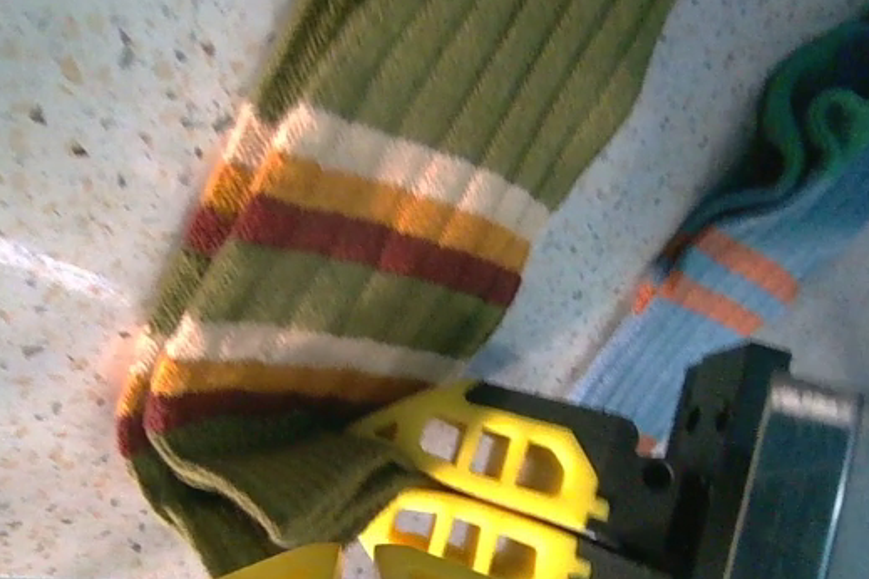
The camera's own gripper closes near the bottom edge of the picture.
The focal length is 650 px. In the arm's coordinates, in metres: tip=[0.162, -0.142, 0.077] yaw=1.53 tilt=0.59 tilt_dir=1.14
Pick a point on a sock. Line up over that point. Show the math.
Sock: at (451, 79)
Going straight down, the gripper lands at: (206, 352)
Gap right in the image ≈ 0.059 m
Gap up in the image ≈ 0.042 m
Image right, in the arm's axes = (cos(yaw), sin(yaw)) = (cos(1.53), sin(1.53)) = (0.041, 0.999)
Image up, in the arm's axes = (-sin(yaw), cos(yaw)) = (-0.999, 0.041)
Move = gap right × image right + gap up × image up = 0.059 × (0.041, 0.999) + 0.042 × (-0.999, 0.041) = (-0.040, 0.061) m
Goal = tip + move = (0.162, -0.142) + (-0.040, 0.061) = (0.122, -0.081) m
Distance to move = √((-0.040)² + 0.061²) = 0.073 m
Lined up already (within 0.02 m)? 0.073 ≥ 0.02, so no
